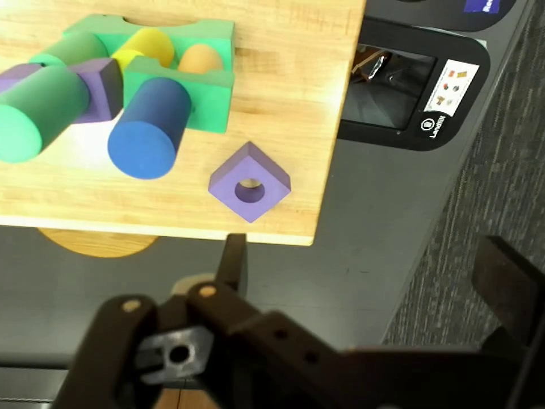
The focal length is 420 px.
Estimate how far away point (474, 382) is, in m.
0.09
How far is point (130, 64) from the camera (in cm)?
29.5
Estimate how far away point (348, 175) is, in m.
1.64
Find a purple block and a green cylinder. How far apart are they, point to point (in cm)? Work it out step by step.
Purple block: at (251, 200), depth: about 52.6 cm
Green cylinder: at (21, 121), depth: about 22.0 cm
Difference across the image: about 10.4 cm
Depth difference = 52.6 - 22.0 = 30.6 cm
Straight-line distance = sqrt(difference across the image^2 + depth difference^2) = sqrt(10.4^2 + 30.6^2) = 32.3 cm
